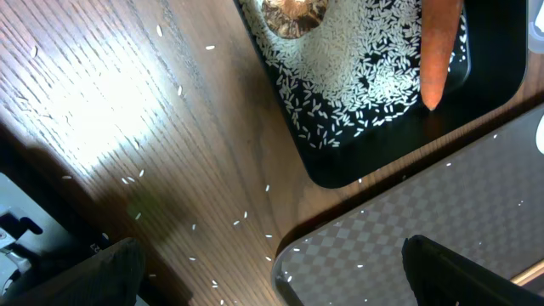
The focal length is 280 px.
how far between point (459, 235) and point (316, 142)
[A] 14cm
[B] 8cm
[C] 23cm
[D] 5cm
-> C
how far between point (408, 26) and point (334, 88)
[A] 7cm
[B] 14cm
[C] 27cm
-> A
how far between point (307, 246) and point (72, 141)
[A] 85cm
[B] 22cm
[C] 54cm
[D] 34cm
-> B
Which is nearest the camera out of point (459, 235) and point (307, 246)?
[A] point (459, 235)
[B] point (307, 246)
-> B
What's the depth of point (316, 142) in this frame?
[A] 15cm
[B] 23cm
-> B
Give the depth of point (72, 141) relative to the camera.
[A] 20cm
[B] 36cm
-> A
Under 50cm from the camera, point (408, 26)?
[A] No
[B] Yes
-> B
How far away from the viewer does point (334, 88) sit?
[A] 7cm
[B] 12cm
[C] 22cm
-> C
